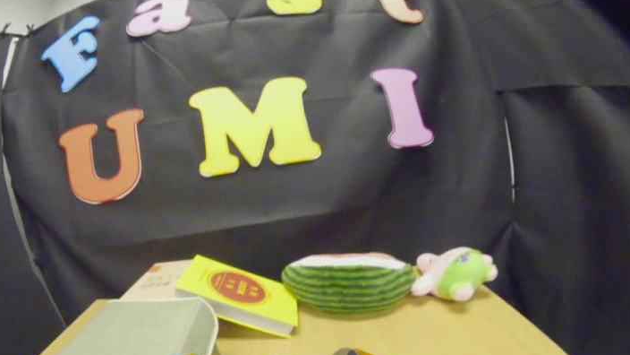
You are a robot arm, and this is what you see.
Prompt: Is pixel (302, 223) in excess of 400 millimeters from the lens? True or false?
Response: True

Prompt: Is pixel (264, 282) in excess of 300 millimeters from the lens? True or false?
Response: True

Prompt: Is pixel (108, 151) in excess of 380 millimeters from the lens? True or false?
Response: True

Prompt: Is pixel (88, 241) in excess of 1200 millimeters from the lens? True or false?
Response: False

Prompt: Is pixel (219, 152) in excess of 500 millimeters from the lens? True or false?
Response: True

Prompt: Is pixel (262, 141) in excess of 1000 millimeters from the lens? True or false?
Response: False

